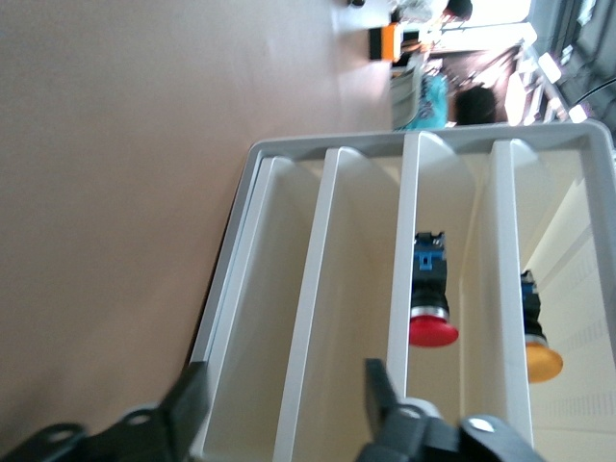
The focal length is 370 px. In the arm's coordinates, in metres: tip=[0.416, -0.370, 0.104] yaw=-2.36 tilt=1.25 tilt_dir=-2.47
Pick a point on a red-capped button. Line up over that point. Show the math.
Red-capped button: pixel (430, 331)
Going straight down, the gripper lands at: (91, 341)
Gap right in the picture ~ 0.105 m
Gap up in the picture ~ -0.018 m (as if seen from straight overhead; perspective puts the point's pixel above the landing spot)
Picture right, in the arm's axes = (cos(yaw), sin(yaw)) = (cos(-2.36), sin(-2.36)) = (-0.710, -0.704)
Picture up, in the arm's axes = (-sin(yaw), cos(yaw)) = (0.704, -0.710)
Move = gap right * picture right + gap up * picture up = 0.105 * (-0.710, -0.704) + (-0.018) * (0.704, -0.710) = (-0.087, -0.061) m
Target = tip + move = (0.416, -0.370) + (-0.087, -0.061) = (0.329, -0.431) m
Length of the move = sqrt((-0.087)**2 + (-0.061)**2) = 0.106 m
Lined up already (within 0.02 m)? 0.106 >= 0.02, so no
